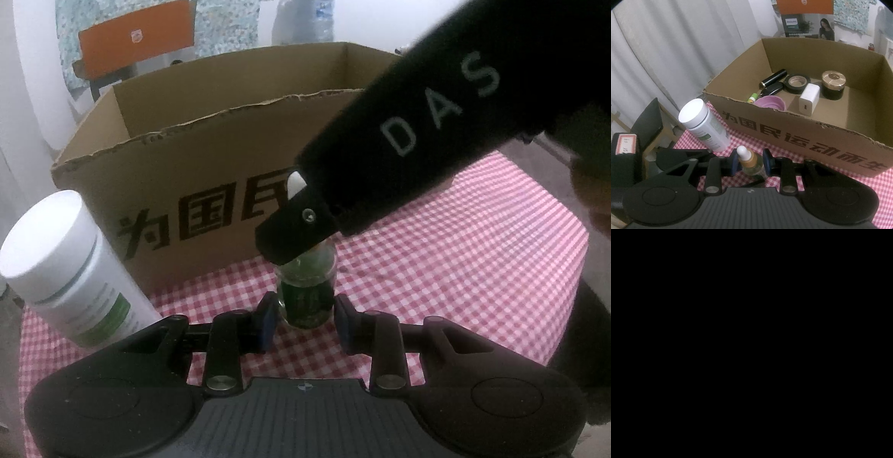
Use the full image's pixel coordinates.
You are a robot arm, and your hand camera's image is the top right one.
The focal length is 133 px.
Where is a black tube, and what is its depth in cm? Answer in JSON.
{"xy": [774, 78], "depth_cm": 32.2}
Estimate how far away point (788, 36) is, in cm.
93.9
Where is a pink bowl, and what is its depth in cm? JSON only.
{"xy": [770, 104], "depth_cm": 28.5}
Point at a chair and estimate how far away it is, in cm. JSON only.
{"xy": [646, 123], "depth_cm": 60.1}
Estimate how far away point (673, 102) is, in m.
0.957
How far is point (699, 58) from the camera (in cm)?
107.8
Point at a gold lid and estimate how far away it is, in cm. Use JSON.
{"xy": [833, 84], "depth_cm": 22.1}
